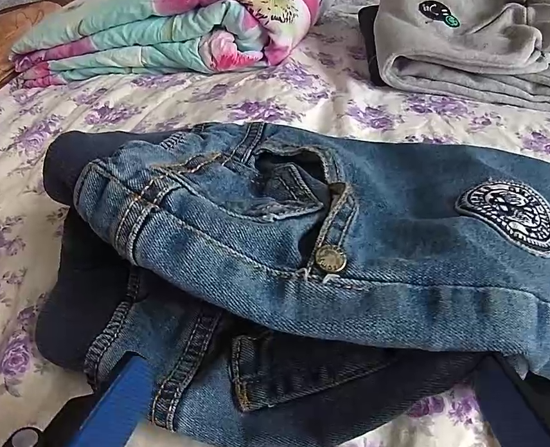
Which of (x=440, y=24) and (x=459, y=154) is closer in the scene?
(x=459, y=154)

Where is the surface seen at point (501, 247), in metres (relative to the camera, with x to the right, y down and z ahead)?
(0.081, 0.008, 0.125)

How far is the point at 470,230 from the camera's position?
5.11 inches

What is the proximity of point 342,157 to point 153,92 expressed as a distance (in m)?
0.278

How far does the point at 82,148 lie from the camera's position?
0.483 ft

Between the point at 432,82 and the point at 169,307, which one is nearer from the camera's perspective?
the point at 169,307

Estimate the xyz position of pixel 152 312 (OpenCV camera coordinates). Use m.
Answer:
(-0.052, 0.037, 0.158)

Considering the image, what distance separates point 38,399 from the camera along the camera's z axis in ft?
0.453

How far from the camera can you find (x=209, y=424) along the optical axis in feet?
0.398

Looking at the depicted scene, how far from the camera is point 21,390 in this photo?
139 millimetres

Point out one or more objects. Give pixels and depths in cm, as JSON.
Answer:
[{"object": "rolled floral blanket", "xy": [187, 11], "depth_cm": 40.6}, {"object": "folded grey garment", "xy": [470, 37], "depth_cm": 34.7}]

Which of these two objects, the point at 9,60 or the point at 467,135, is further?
the point at 9,60

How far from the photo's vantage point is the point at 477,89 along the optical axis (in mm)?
361

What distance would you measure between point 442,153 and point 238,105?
0.192 meters

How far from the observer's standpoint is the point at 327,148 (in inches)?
7.06

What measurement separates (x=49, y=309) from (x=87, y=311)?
21 mm

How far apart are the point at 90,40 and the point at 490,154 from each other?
0.487 m

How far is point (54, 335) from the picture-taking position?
0.146m
